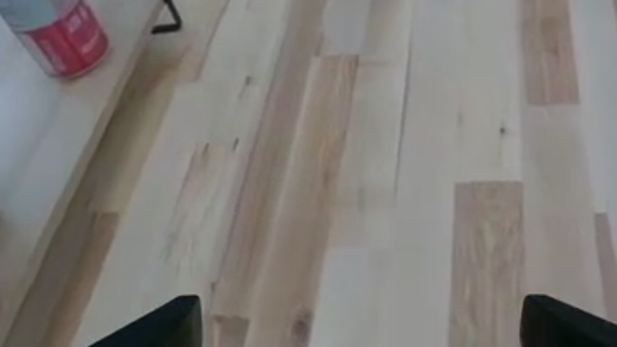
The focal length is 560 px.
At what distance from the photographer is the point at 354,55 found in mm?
498

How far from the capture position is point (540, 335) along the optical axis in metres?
0.10

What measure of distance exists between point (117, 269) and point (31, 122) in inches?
6.10

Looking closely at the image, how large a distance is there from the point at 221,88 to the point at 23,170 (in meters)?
0.18

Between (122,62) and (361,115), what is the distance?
0.21m

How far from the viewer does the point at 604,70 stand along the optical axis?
42.9cm

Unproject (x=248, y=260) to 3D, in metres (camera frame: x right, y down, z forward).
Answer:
(-0.042, 0.062, 0.387)

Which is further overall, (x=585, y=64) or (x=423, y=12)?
(x=423, y=12)

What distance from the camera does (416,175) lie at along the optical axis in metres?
0.40

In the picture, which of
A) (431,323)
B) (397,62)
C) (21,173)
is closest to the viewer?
(431,323)

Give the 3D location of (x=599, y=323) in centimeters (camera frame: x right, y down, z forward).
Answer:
(4.7, 2.4, 8.7)

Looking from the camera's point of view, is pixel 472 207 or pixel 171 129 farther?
pixel 171 129

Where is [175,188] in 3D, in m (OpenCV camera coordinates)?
(-0.106, 0.013, 0.444)

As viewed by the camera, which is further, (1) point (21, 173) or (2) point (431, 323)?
(1) point (21, 173)

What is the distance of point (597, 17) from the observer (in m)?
0.47

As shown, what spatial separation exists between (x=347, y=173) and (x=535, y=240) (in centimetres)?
14.0

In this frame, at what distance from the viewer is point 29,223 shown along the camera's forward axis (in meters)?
0.40

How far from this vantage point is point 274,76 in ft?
1.65

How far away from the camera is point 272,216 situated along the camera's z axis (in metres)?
0.41

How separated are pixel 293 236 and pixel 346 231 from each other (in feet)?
0.12

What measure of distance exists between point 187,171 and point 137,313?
125 mm

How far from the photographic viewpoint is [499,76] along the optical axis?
1.469 ft

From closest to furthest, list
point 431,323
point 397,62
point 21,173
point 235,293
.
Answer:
point 431,323 → point 235,293 → point 21,173 → point 397,62
